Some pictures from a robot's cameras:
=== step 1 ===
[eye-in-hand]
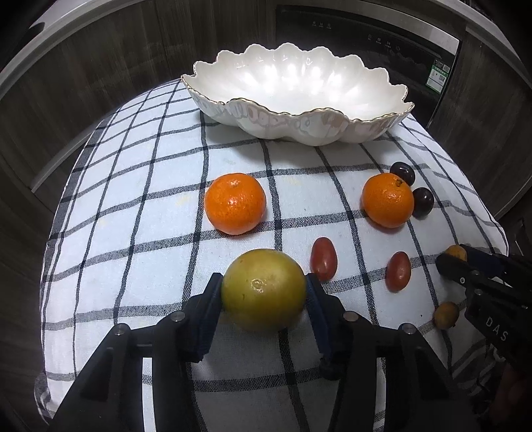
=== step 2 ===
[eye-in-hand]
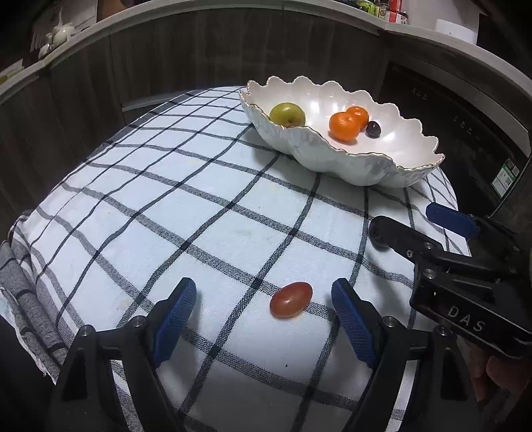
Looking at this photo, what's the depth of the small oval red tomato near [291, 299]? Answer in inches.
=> 5 inches.
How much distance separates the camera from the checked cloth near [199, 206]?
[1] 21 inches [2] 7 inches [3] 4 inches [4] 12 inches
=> [2]
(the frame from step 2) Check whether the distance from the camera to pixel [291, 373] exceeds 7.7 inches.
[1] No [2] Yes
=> [1]
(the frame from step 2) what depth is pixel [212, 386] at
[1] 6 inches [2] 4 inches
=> [2]
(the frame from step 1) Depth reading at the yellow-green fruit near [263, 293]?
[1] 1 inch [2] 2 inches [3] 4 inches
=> [3]
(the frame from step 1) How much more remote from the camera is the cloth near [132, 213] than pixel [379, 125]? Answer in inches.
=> 1 inch.
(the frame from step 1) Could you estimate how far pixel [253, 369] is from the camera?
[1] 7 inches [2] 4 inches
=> [2]
